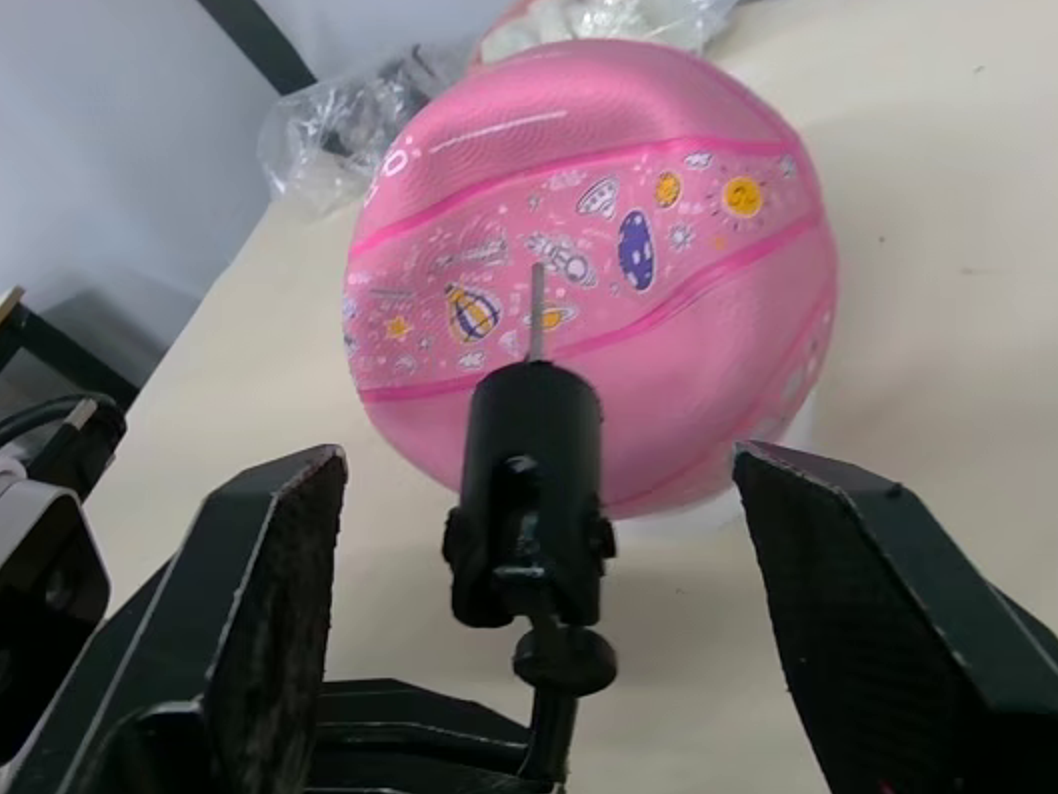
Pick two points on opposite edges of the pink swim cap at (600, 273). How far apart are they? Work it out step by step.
Physical size ≈ 15.5 cm
Endpoints: (357, 232), (833, 313)
Size in pixels = sqrt((833 - 357)^2 + (313 - 232)^2) = 483 px
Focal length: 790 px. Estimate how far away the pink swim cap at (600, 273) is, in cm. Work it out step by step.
Distance = focal length * physical size / size in pixels = 790 * 15.5 / 483 = 25.4 cm
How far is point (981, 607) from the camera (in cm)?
6.2
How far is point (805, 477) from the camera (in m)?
0.084
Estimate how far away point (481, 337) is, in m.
0.271
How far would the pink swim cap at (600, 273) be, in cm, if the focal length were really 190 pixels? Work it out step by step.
Distance = focal length * physical size / size in pixels = 190 * 15.5 / 483 = 6.1 cm
